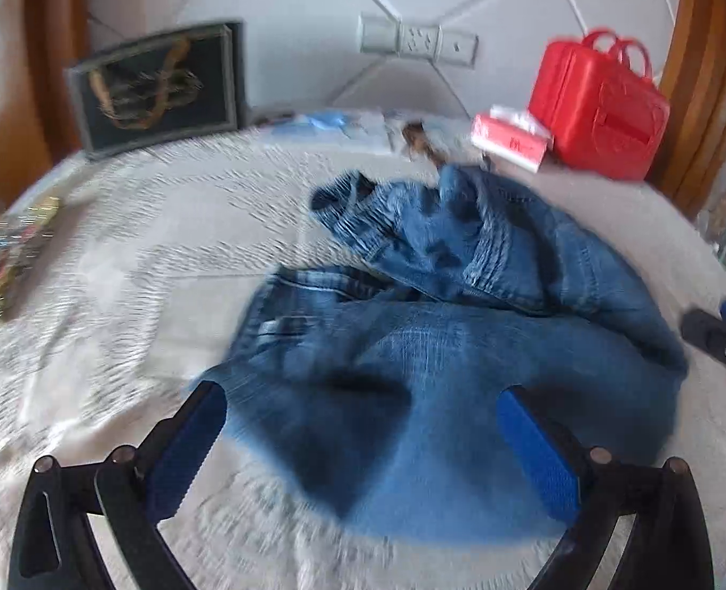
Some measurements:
Input: What's the depth to the surface at <452, 55> (cm)?
Output: Around 55.5 centimetres.
Input: how much behind the surface at <243, 523> is the surface at <349, 127>
Measure in cm.
Output: Around 30.7 centimetres.
Input: If you measured from the camera, how much farther would the surface at <220, 284> be than the surface at <593, 344> (cm)?
Output: Around 12.0 centimetres.
Input: From this vantage point, how far off is the surface at <80, 286> (cm)?
Output: Around 22.1 centimetres.
Input: How much distance separates the camera from the surface at <543, 60> (cm)?
Output: Around 40.3 centimetres.
